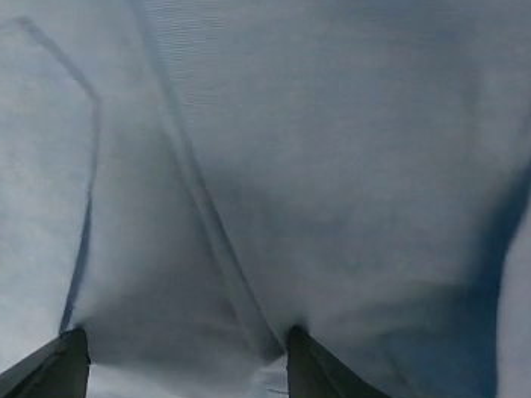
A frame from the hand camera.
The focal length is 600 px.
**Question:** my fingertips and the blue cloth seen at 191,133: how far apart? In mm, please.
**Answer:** Something like 58 millimeters.

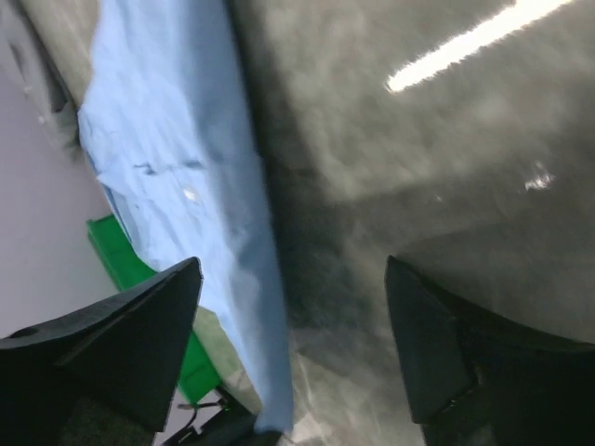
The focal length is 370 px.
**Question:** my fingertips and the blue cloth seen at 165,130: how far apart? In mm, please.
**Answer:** Something like 99 millimeters.

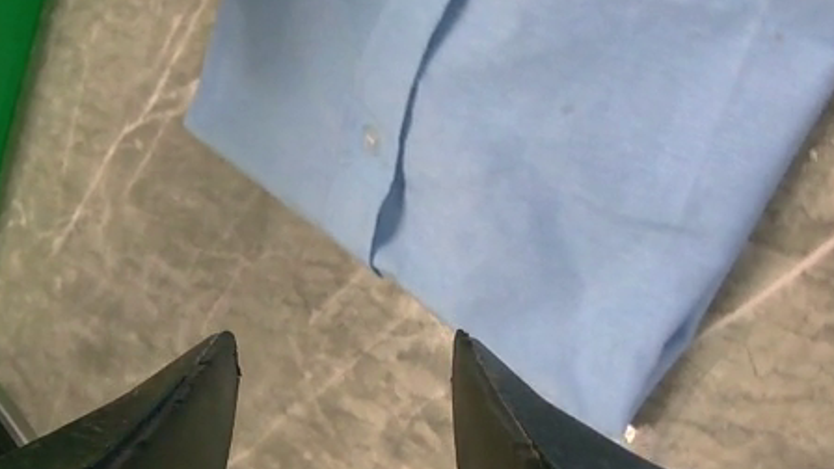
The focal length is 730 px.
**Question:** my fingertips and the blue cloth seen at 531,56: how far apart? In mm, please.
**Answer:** Something like 140 millimeters.

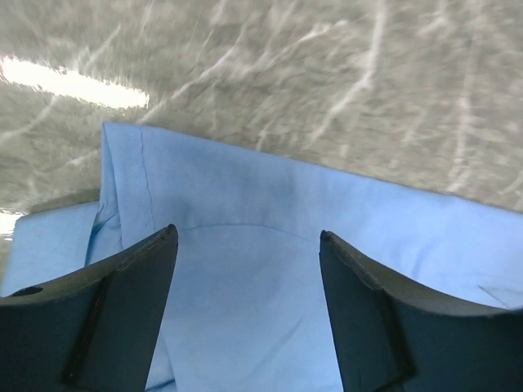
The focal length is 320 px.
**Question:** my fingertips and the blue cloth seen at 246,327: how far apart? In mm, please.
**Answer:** Something like 131 millimeters.

